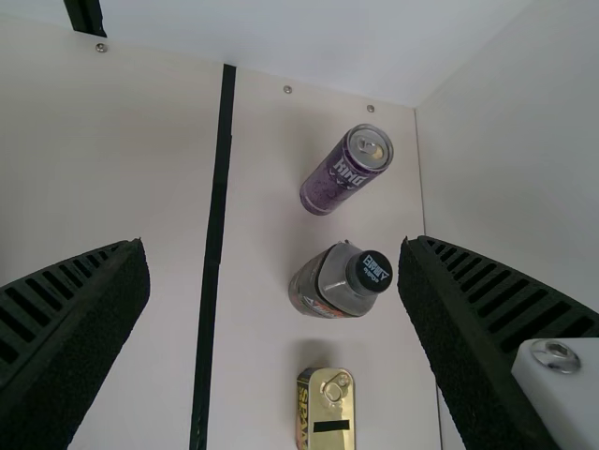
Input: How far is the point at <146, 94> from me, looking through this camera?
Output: I'd say 48.2 centimetres.
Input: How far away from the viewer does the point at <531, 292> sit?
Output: That's 7.5 centimetres.
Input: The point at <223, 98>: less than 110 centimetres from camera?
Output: yes
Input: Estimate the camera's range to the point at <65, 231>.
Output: It's roughly 40.6 centimetres from the lens.
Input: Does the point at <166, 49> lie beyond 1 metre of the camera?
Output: no
